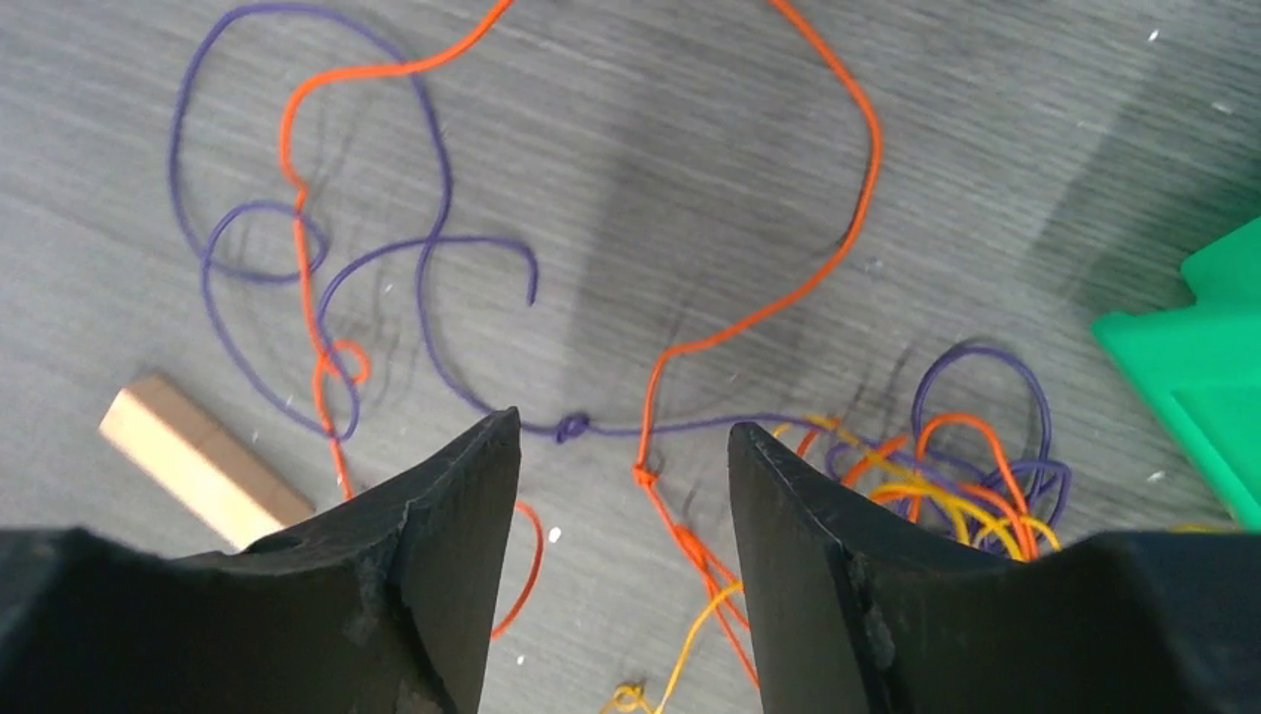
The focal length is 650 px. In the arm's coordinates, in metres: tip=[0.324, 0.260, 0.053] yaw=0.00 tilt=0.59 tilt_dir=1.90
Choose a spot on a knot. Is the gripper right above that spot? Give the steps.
Knot: at (576, 423)
Going straight down, the gripper lands at: (654, 372)
Offset right in the picture ≈ -0.025 m
Offset up in the picture ≈ -0.019 m
Picture right, in the arm's axes = (cos(yaw), sin(yaw)) = (cos(0.00), sin(0.00)) = (1.000, 0.000)
Picture up, in the arm's axes = (-sin(yaw), cos(yaw)) = (0.000, 1.000)
Move = offset right × picture right + offset up × picture up = -0.025 × (1.000, 0.000) + (-0.019) × (0.000, 1.000) = (-0.025, -0.019) m
Target = tip + move = (0.324, 0.260) + (-0.025, -0.019) = (0.299, 0.241) m
Distance to move = √((-0.025)² + (-0.019)²) = 0.031 m
Lined up (within 0.02 m)? 0.031 ≥ 0.02, so no
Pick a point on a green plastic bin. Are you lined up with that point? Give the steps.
Green plastic bin: at (1184, 353)
Going straight down, the gripper lands at: (654, 372)
Offset right in the picture ≈ 0.109 m
Offset up in the picture ≈ 0.027 m
Picture right, in the arm's axes = (cos(yaw), sin(yaw)) = (cos(0.00), sin(0.00)) = (1.000, 0.000)
Picture up, in the arm's axes = (-sin(yaw), cos(yaw)) = (0.000, 1.000)
Move = offset right × picture right + offset up × picture up = 0.109 × (1.000, 0.000) + 0.027 × (0.000, 1.000) = (0.109, 0.027) m
Target = tip + move = (0.324, 0.260) + (0.109, 0.027) = (0.433, 0.287) m
Distance to move = √(0.109² + 0.027²) = 0.112 m
Lined up (within 0.02 m)? 0.112 ≥ 0.02, so no
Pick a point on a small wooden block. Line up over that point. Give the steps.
Small wooden block: at (173, 439)
Going straight down, the gripper lands at: (654, 372)
Offset right in the picture ≈ -0.166 m
Offset up in the picture ≈ -0.034 m
Picture right, in the arm's axes = (cos(yaw), sin(yaw)) = (cos(0.00), sin(0.00)) = (1.000, 0.000)
Picture up, in the arm's axes = (-sin(yaw), cos(yaw)) = (0.000, 1.000)
Move = offset right × picture right + offset up × picture up = -0.166 × (1.000, 0.000) + (-0.034) × (0.000, 1.000) = (-0.166, -0.034) m
Target = tip + move = (0.324, 0.260) + (-0.166, -0.034) = (0.158, 0.226) m
Distance to move = √((-0.166)² + (-0.034)²) = 0.169 m
Lined up already (within 0.02 m)? 0.169 ≥ 0.02, so no
